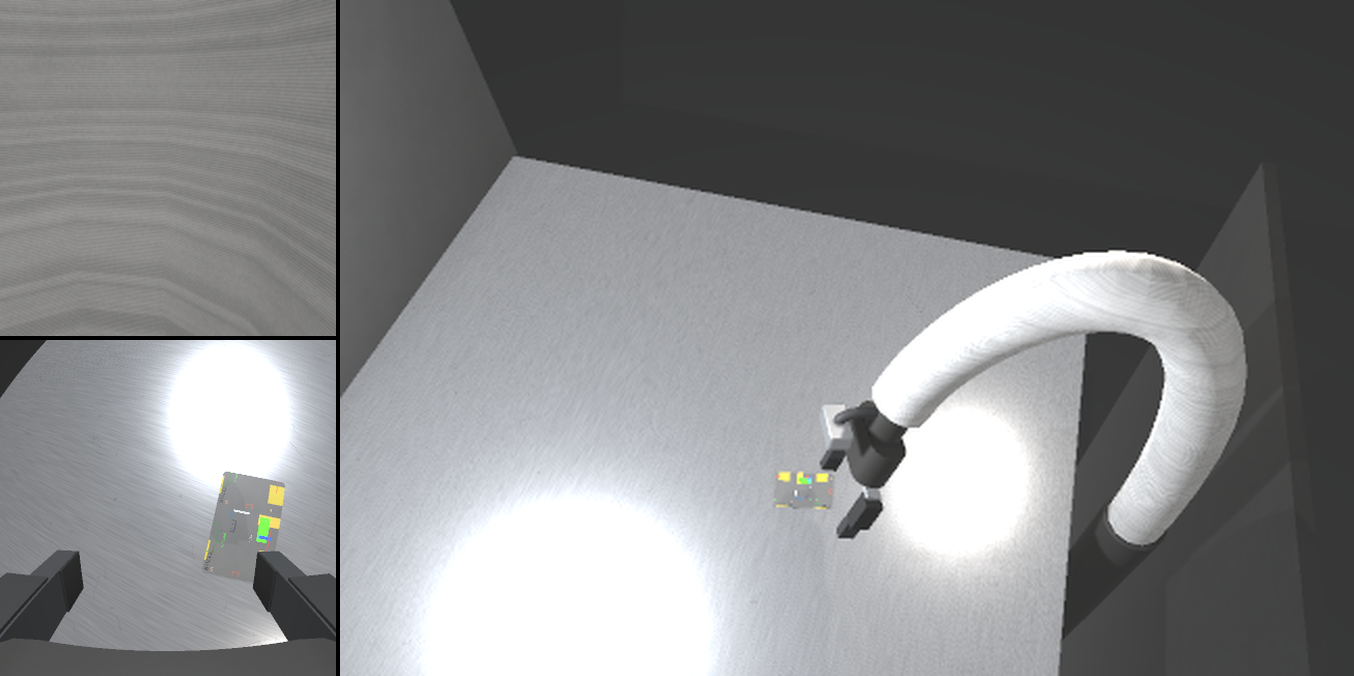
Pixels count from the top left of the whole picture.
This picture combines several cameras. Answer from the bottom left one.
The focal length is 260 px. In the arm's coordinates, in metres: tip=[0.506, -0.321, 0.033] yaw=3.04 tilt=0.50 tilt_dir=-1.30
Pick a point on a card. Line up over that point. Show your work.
Card: pixel (243, 524)
Spot straight below the gripper: (184, 574)
Offset right in the picture ≈ 0.047 m
Offset up in the picture ≈ 0.038 m
Picture right, in the arm's axes = (cos(yaw), sin(yaw)) = (cos(3.04), sin(3.04)) = (-0.995, 0.101)
Picture up, in the arm's axes = (-sin(yaw), cos(yaw)) = (-0.101, -0.995)
Move = offset right × picture right + offset up × picture up = 0.047 × (-0.995, 0.101) + 0.038 × (-0.101, -0.995) = (-0.051, -0.033) m
Goal = tip + move = (0.506, -0.321) + (-0.051, -0.033) = (0.455, -0.354) m
Distance to move = √((-0.051)² + (-0.033)²) = 0.061 m
Lined up already (within 0.02 m)? 0.061 ≥ 0.02, so no
